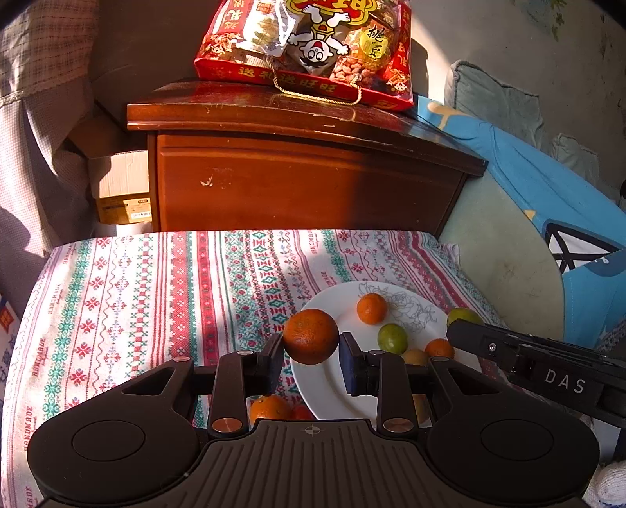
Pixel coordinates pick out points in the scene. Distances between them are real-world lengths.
> How far are point (x=96, y=437) and point (x=389, y=455) from each other? No need to be exact. Tell me briefly.
Somewhere around 65 mm.
> How far are point (x=172, y=288) and point (x=557, y=231) from each other? No need to be exact. Tell me briefly.
Somewhere around 462 mm.
> How far are point (x=154, y=460) and point (x=295, y=435) from each other? No need to be exact. Tell me briefly.
Somewhere around 31 mm.
> How much distance separates the camera from point (x=389, y=455)? No need to be exact. Tell me briefly.
Looks like 49 mm.
> Work out whether point (x=172, y=288) or point (x=295, y=435) is the more distant one. Answer in a sentence.
Point (x=172, y=288) is deeper.
